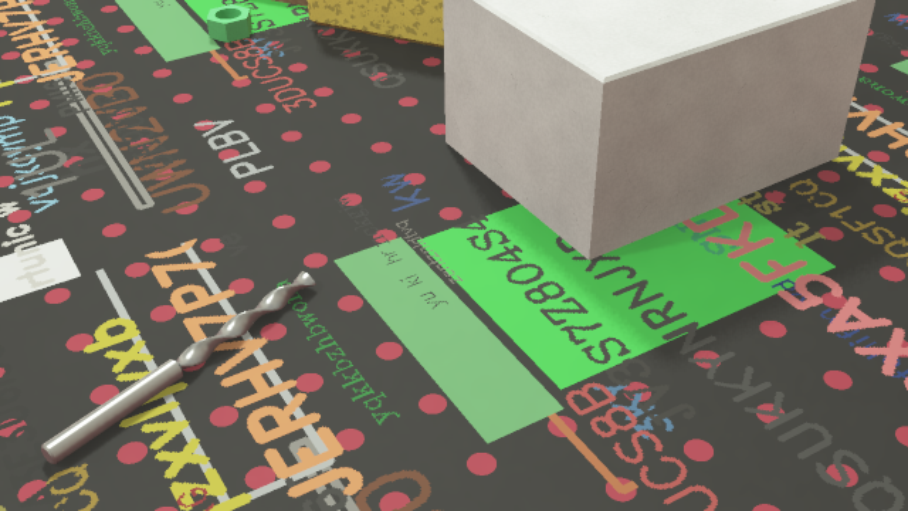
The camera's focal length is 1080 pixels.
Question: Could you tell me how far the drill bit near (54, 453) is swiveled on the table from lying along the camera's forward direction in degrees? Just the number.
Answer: 40

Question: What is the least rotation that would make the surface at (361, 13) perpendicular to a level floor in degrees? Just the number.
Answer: 0

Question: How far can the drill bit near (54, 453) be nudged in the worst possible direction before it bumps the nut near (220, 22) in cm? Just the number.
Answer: 12.9

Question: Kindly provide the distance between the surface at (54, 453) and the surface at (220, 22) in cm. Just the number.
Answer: 17.9

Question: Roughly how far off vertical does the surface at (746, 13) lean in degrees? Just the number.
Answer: 90

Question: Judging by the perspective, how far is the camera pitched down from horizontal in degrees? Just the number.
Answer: 37

